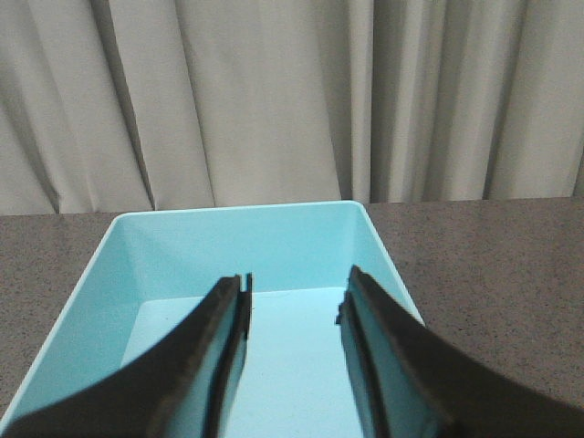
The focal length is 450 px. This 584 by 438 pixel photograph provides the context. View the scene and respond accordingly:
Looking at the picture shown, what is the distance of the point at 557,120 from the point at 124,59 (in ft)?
1.905

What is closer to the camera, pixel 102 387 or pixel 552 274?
pixel 102 387

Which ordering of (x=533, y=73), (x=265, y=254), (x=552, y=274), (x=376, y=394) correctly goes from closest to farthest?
(x=376, y=394), (x=265, y=254), (x=552, y=274), (x=533, y=73)

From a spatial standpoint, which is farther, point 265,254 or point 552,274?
point 552,274

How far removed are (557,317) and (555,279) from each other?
0.069 metres

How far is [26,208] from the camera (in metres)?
0.655

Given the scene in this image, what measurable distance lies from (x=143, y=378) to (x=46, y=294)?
1.616ft

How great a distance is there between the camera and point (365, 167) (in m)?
0.646

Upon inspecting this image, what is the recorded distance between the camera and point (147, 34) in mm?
539

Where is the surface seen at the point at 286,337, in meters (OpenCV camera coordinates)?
(-0.005, 0.129, 0.419)

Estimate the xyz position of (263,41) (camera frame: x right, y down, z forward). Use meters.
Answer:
(-0.036, -0.193, 0.550)

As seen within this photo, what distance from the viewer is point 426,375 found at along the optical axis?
7.0 cm

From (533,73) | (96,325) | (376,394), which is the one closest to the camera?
(376,394)

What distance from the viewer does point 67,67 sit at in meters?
0.556

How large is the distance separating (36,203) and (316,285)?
0.438 meters

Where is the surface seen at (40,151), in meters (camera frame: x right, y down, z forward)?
(-0.349, -0.065, 0.624)

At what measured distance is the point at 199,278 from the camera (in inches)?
18.29

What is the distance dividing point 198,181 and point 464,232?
36.7 centimetres

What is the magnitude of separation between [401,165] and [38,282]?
1.608 feet

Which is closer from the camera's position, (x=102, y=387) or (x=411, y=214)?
(x=102, y=387)

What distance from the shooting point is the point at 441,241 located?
22.75 inches

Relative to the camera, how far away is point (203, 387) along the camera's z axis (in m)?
0.076

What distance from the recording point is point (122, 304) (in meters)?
0.411
